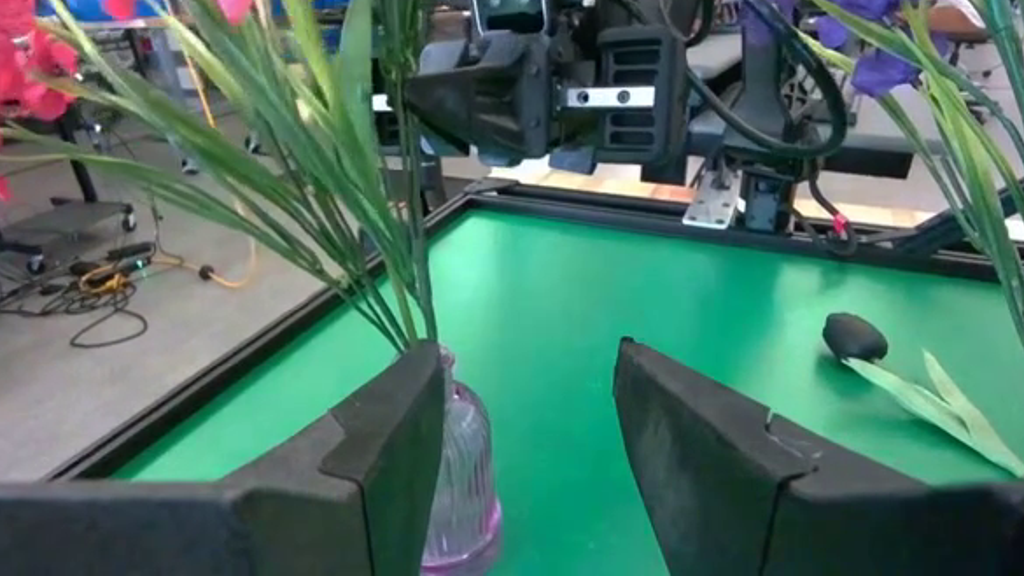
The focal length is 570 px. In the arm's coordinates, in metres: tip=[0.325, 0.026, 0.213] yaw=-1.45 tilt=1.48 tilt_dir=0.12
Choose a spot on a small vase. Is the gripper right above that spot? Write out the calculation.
Small vase: at (462, 498)
Where the gripper would land: below the image
Offset right in the image ≈ -0.023 m
Offset up in the image ≈ 0.114 m
Image right, in the arm's axes = (cos(yaw), sin(yaw)) = (cos(-1.45), sin(-1.45)) = (0.121, -0.993)
Image up, in the arm's axes = (-sin(yaw), cos(yaw)) = (0.993, 0.121)
Move = offset right × image right + offset up × image up = -0.023 × (0.121, -0.993) + 0.114 × (0.993, 0.121) = (0.110, 0.037) m
Target = tip + move = (0.325, 0.026) + (0.110, 0.037) = (0.435, 0.063) m
Length of the move = √(0.110² + 0.037²) = 0.116 m
Lined up (within 0.02 m)? 0.116 ≥ 0.02, so no
